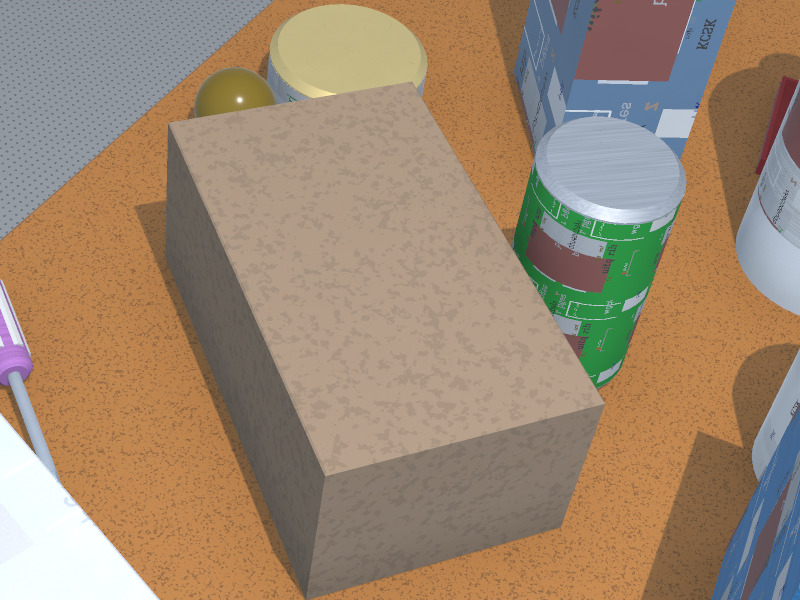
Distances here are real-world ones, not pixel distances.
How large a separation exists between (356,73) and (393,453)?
292 mm

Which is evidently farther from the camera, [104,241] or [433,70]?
[433,70]

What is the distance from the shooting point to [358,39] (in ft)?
2.75

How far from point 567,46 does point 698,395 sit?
0.19m

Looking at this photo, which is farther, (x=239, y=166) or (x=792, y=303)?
(x=792, y=303)

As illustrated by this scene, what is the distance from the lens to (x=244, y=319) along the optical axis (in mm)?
639

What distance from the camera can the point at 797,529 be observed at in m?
0.48

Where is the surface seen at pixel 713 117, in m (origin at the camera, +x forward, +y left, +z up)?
(0.886, -0.179, 0.104)

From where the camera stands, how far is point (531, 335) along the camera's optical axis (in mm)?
635

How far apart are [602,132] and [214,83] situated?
0.22m

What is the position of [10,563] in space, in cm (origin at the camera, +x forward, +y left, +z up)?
(45.6, 11.4, -7.7)

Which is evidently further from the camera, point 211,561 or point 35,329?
point 35,329

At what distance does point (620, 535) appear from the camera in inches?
26.91

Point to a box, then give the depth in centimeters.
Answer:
(372, 335), 62.4 centimeters

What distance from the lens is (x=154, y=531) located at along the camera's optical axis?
65.5cm

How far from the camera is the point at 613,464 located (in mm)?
709

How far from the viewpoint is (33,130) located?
1949 millimetres

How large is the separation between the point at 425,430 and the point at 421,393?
0.059ft
